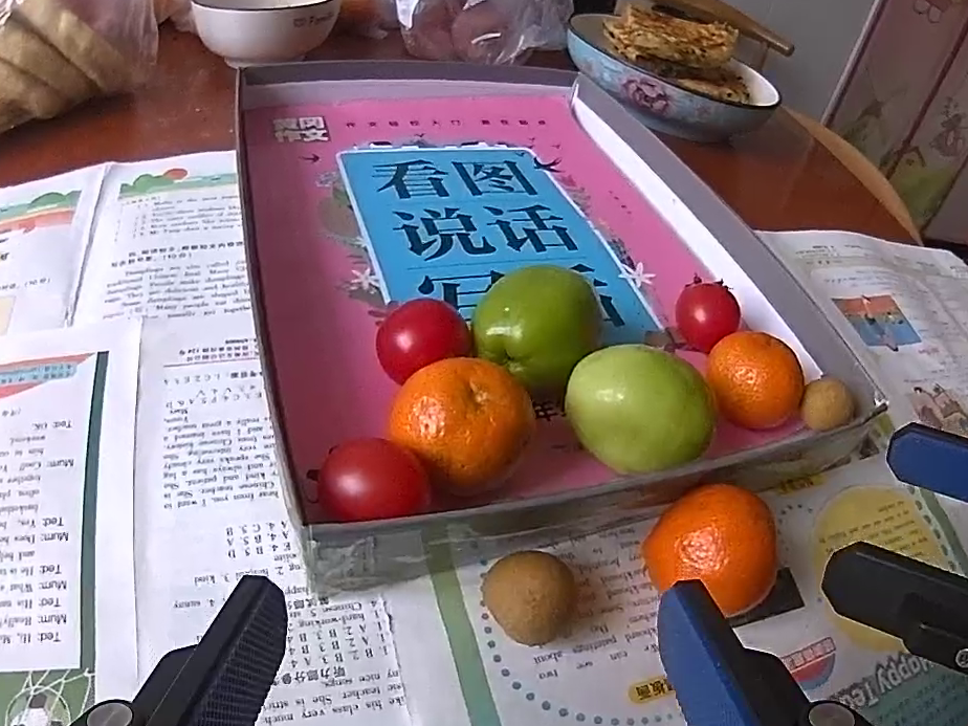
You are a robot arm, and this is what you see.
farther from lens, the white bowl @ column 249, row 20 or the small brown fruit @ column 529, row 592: the white bowl
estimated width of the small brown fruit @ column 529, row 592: 1.0 inches
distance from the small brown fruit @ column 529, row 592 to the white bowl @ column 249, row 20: 15.7 inches
